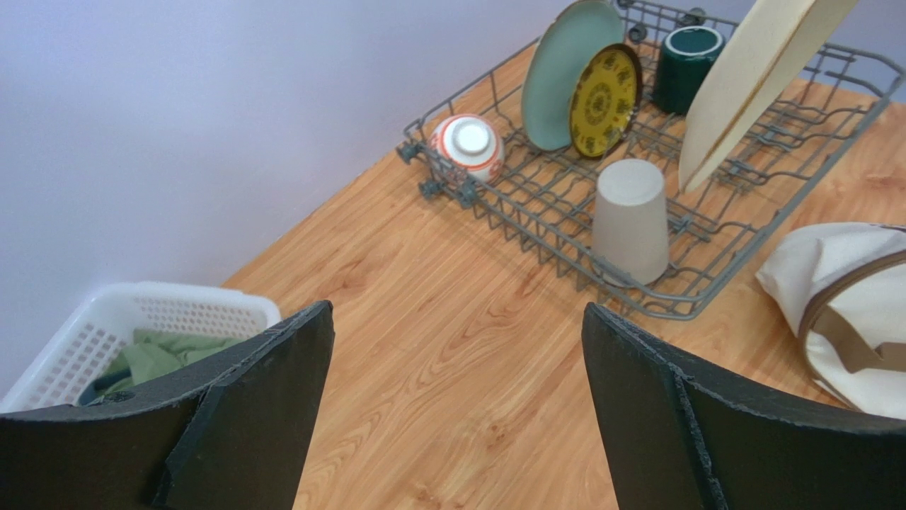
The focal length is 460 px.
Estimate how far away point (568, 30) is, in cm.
56.3
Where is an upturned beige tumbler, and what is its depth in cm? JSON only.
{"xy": [631, 218], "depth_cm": 43.5}
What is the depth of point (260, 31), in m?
0.523
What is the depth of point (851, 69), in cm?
64.2
